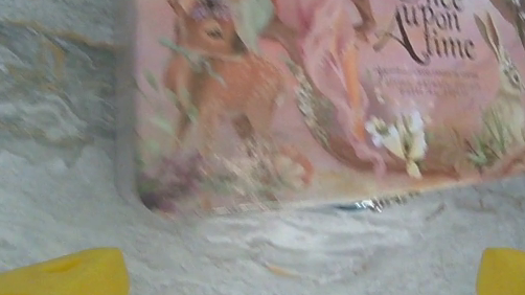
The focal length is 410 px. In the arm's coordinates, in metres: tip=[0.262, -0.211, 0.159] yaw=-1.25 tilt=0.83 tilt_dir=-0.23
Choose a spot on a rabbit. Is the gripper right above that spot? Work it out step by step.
Rabbit: pixel (503, 118)
Where the gripper would land: (165, 238)
Offset right in the picture ≈ 0.165 m
Offset up in the picture ≈ 0.066 m
Picture right, in the arm's axes = (cos(yaw), sin(yaw)) = (cos(-1.25), sin(-1.25)) = (0.315, -0.949)
Picture up, in the arm's axes = (-sin(yaw), cos(yaw)) = (0.949, 0.315)
Move = offset right · picture right + offset up · picture up = 0.165 · (0.315, -0.949) + 0.066 · (0.949, 0.315) = (0.115, -0.136) m
Goal = tip + move = (0.262, -0.211) + (0.115, -0.136) = (0.377, -0.347) m
Distance to move = √(0.115² + (-0.136)²) = 0.178 m
Lined up (within 0.02 m)? 0.178 ≥ 0.02, so no
